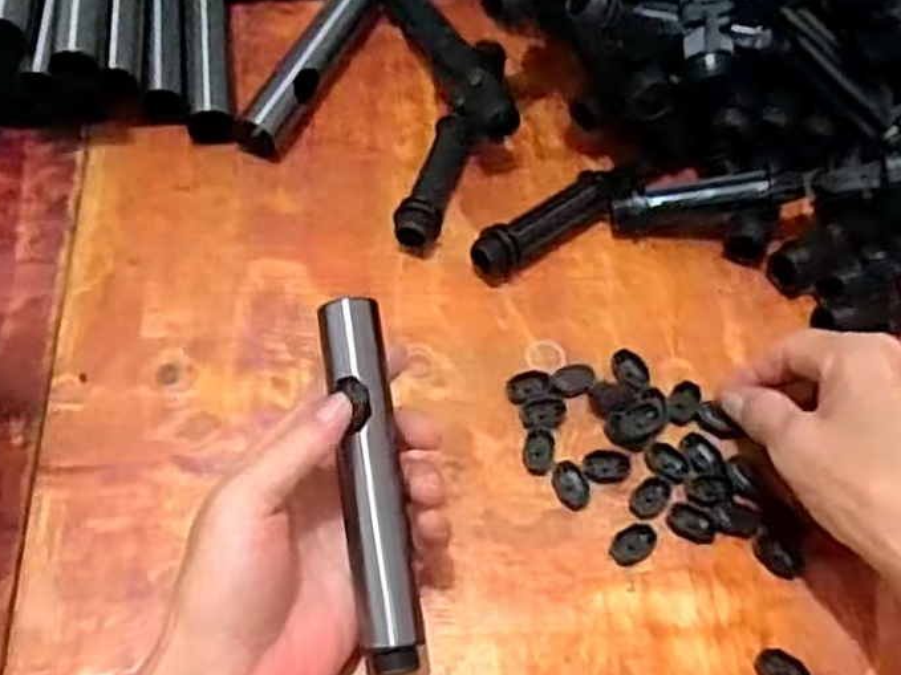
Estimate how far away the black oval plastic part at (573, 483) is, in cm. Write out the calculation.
Opposite edges: (570, 461), (571, 511)
Actual size ≈ 2.3 cm
Size in the image = sqrt((571 - 570)^2 + (511 - 461)^2) = 50 px
Focal length ≈ 970 px
Depth = focal length * actual size / size in the image = 970 * 2.3 / 50 = 44.6 cm
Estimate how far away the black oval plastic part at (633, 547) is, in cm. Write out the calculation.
Opposite edges: (610, 545), (656, 545)
Actual size ≈ 2.0 cm
Size in the image = 656 - 610 = 46 px
Depth = focal length * actual size / size in the image = 970 * 2.0 / 46 = 42.2 cm
